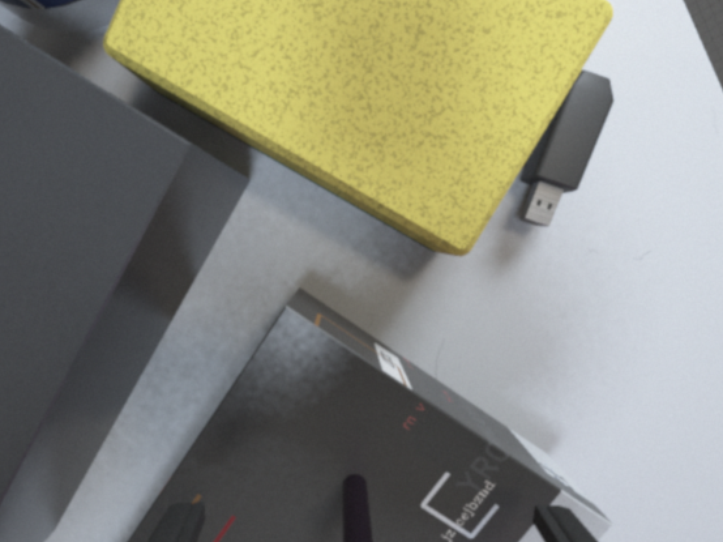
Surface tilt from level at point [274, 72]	0 degrees
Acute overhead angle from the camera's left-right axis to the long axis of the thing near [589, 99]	71 degrees
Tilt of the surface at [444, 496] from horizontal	0 degrees
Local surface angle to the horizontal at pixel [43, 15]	90 degrees
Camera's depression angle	85 degrees
